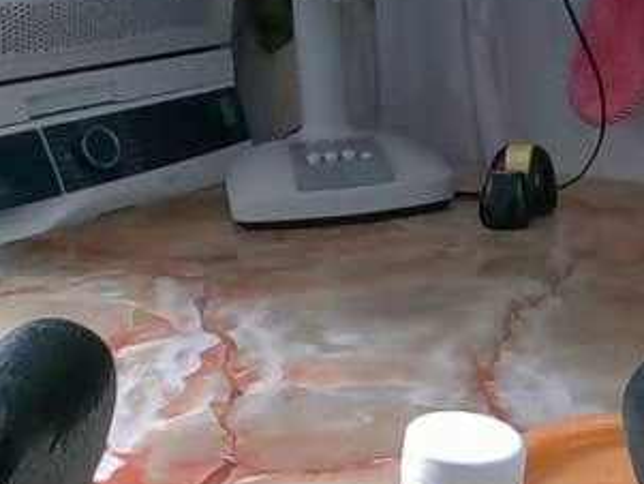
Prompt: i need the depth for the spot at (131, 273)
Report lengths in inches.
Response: 31 inches

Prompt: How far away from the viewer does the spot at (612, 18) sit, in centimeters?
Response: 96 centimeters

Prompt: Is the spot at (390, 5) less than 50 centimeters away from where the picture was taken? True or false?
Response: false

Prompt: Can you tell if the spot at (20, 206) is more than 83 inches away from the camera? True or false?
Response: false

